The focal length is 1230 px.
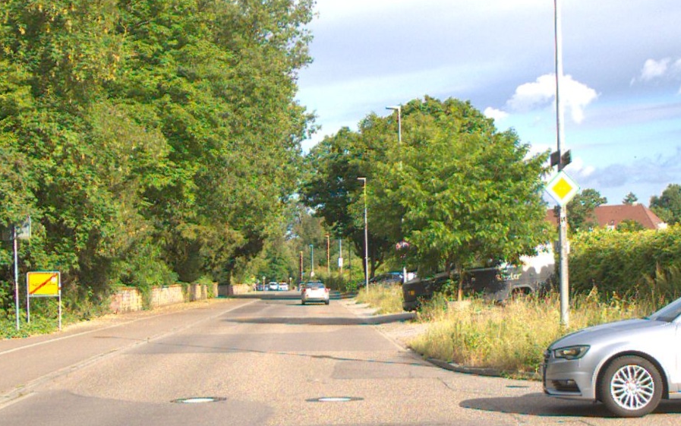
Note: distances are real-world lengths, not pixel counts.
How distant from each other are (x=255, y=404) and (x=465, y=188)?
23.1 meters

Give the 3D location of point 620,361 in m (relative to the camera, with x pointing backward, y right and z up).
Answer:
(-12.61, 2.87, -1.46)

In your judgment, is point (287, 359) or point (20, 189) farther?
point (20, 189)

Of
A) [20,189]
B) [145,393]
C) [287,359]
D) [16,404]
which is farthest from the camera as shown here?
[20,189]

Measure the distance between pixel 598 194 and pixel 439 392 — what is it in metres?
4.81

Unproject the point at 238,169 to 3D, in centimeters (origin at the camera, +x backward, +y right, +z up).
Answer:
(-6643, -553, 223)

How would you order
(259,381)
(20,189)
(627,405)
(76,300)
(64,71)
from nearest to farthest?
1. (627,405)
2. (259,381)
3. (20,189)
4. (64,71)
5. (76,300)

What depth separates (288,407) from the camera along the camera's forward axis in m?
14.8

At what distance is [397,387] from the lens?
1761 cm

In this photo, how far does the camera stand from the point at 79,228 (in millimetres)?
39569

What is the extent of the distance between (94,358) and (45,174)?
16.3m

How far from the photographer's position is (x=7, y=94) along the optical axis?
3973 cm

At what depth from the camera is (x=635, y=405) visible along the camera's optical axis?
12.6m

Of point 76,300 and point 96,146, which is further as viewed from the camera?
point 76,300

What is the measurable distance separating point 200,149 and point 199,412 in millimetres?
42218

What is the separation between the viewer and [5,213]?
32644mm

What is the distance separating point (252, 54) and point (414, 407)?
64.1 metres

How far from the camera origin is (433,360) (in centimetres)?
2268

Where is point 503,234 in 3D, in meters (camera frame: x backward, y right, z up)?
(-37.87, 5.01, -0.62)

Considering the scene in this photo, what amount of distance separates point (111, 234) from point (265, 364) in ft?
63.5

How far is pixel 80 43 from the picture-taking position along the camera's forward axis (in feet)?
125

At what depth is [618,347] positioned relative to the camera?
41.4ft

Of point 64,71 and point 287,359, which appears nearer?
point 287,359
